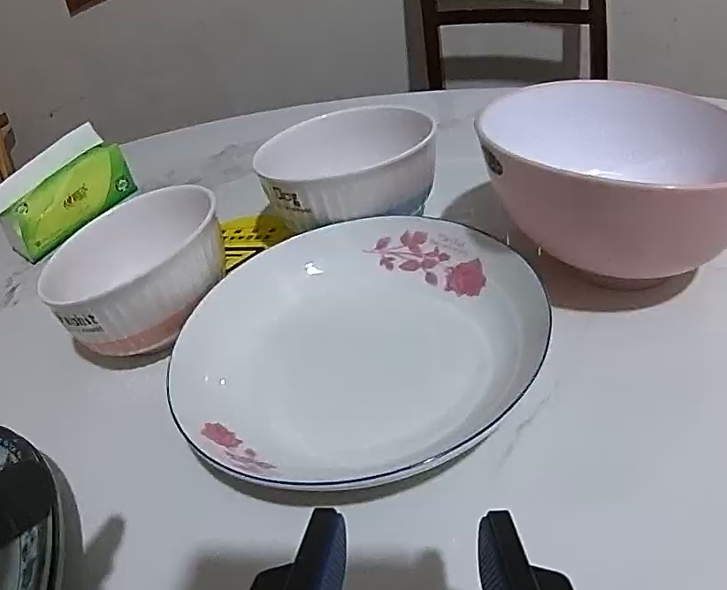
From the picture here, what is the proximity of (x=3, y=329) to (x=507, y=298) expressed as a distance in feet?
1.267

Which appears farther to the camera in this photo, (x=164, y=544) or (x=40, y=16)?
(x=40, y=16)

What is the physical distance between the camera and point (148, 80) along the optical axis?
1197 mm

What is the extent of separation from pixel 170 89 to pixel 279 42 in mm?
302

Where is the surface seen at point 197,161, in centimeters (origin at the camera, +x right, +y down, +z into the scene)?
(-17.7, -14.6, 55.2)

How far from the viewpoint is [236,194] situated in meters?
0.451

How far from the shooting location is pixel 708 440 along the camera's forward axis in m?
0.180

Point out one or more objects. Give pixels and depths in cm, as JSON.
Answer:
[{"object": "white rose plate", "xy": [357, 351], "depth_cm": 25.7}]

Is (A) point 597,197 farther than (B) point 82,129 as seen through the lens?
No

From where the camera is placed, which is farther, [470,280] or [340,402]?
[470,280]

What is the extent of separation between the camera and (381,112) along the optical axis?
0.364 meters

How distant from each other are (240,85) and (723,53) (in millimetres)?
1076

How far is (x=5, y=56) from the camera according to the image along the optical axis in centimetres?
117.3

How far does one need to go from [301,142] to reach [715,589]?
348mm

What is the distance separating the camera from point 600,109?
11.54 inches

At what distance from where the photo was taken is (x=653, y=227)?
0.645 feet

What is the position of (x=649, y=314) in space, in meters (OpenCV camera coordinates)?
(0.141, 0.006, 0.244)

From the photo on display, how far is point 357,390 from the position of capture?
23.8 centimetres
